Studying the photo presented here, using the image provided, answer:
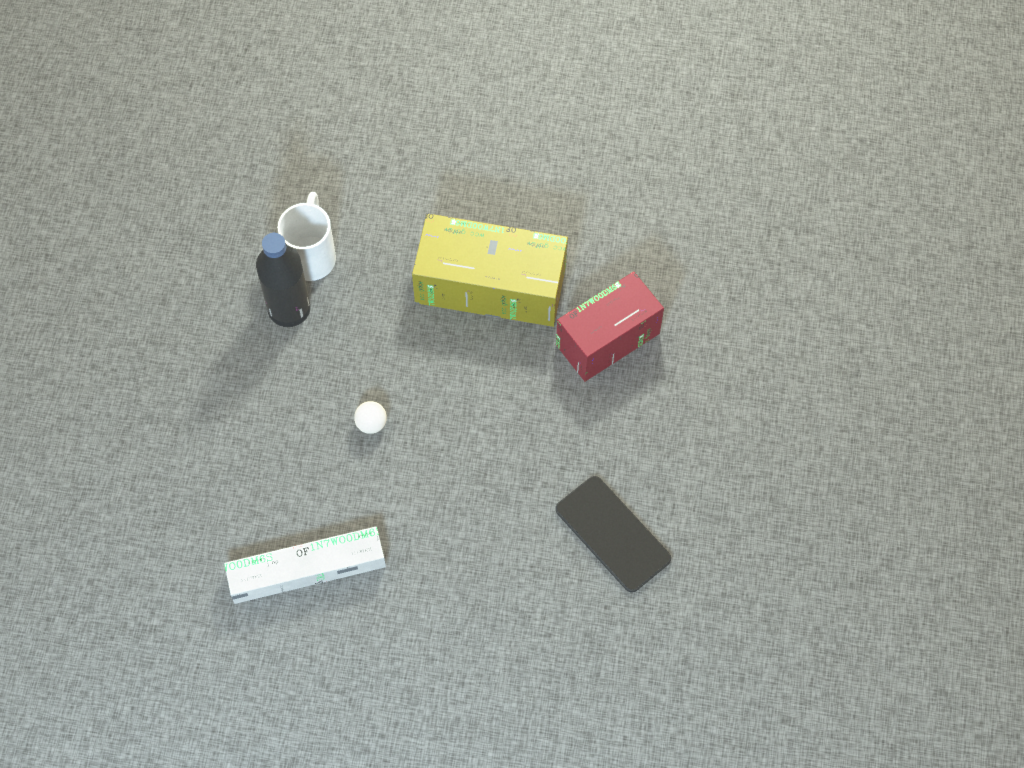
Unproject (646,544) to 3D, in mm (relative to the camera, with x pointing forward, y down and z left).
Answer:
(2352, 208, -174)

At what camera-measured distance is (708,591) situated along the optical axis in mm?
2335

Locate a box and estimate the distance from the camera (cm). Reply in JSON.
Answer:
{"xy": [489, 269], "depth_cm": 243.0}

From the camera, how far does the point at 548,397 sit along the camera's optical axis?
2447 millimetres

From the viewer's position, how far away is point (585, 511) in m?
2.371

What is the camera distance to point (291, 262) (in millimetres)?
2365

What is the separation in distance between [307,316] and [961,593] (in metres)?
0.945

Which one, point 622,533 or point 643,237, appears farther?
point 643,237

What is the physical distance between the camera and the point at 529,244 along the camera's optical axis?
2.446m

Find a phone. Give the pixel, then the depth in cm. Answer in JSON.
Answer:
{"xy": [613, 534], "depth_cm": 235.8}

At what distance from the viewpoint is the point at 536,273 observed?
2.428m

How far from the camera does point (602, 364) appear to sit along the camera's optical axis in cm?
244.3

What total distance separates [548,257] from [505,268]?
0.060 m

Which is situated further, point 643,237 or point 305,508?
point 643,237

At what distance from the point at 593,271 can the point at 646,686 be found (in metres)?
0.592

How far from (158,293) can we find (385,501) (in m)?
0.445

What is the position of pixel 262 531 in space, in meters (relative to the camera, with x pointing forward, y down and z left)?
(2.367, 0.192, 0.325)

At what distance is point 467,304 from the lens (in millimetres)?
2478
